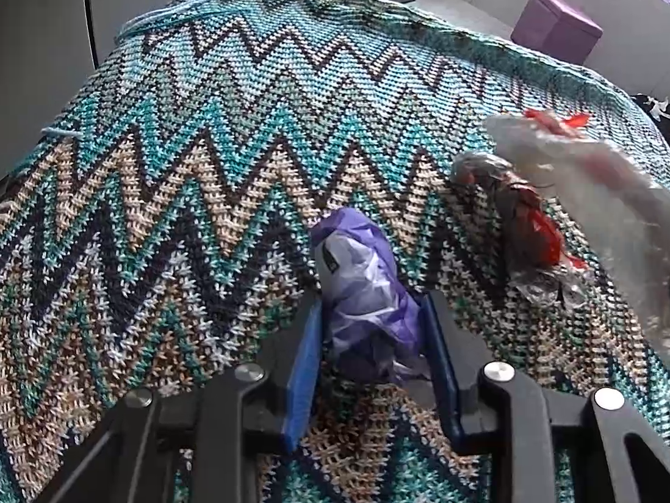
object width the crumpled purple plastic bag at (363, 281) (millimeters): 28
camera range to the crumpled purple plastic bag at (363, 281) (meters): 0.114
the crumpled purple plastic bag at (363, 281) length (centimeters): 6.1
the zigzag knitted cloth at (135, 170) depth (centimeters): 15.8
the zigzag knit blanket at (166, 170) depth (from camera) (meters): 0.164
